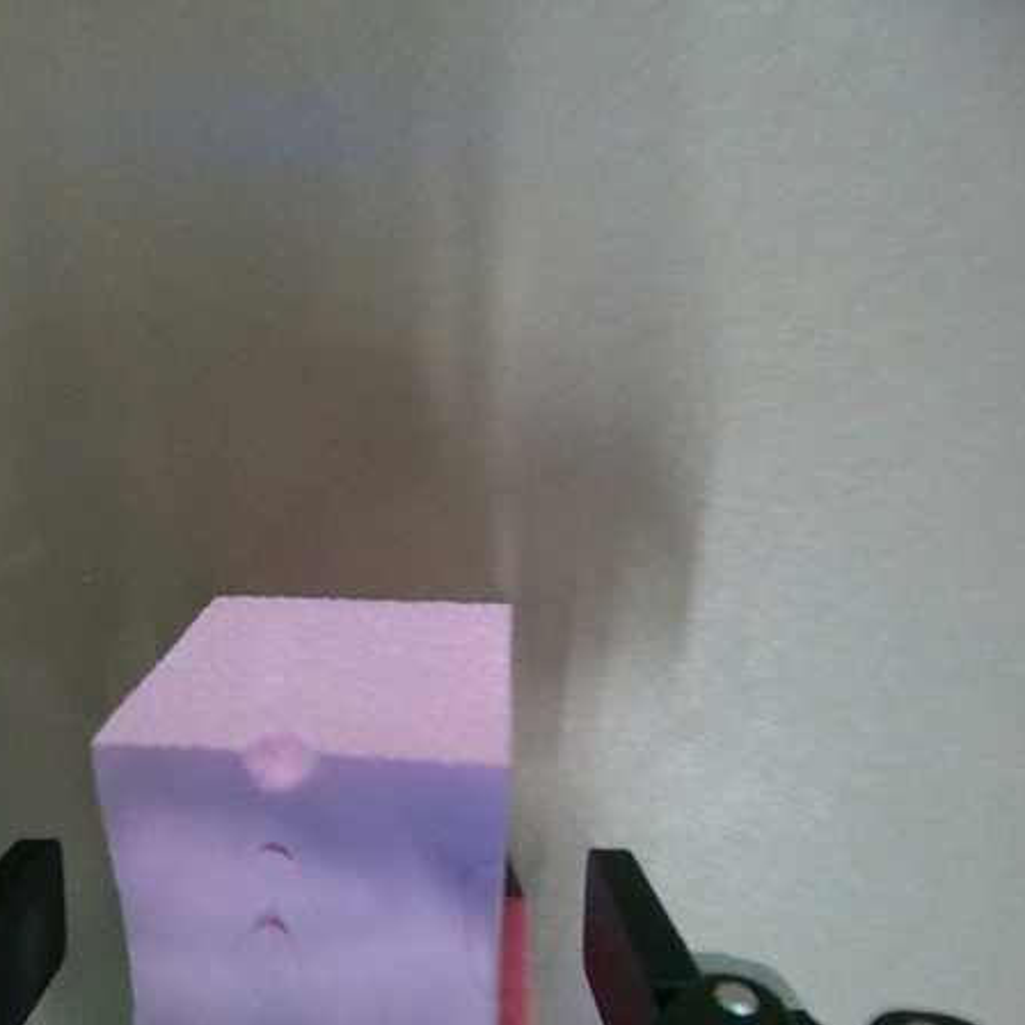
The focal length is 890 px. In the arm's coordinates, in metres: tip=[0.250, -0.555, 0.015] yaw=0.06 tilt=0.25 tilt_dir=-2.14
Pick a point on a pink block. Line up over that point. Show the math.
Pink block: pixel (310, 918)
Going straight down, the gripper lands at: (326, 894)
Gap right in the picture ≈ 0.004 m
Gap up in the picture ≈ 0.020 m, ignoring height (the point only appears below the landing spot because of the viewpoint)
Picture right, in the arm's axes = (cos(yaw), sin(yaw)) = (cos(0.06), sin(0.06)) = (0.998, 0.060)
Picture up, in the arm's axes = (-sin(yaw), cos(yaw)) = (-0.060, 0.998)
Move = gap right · picture right + gap up · picture up = 0.004 · (0.998, 0.060) + 0.020 · (-0.060, 0.998) = (0.003, 0.020) m
Goal = tip + move = (0.250, -0.555) + (0.003, 0.020) = (0.253, -0.535) m
Length of the move = √(0.003² + 0.020²) = 0.02022 m
Lined up to begin with (within 0.02 m)? 0.02022 ≥ 0.02, so no
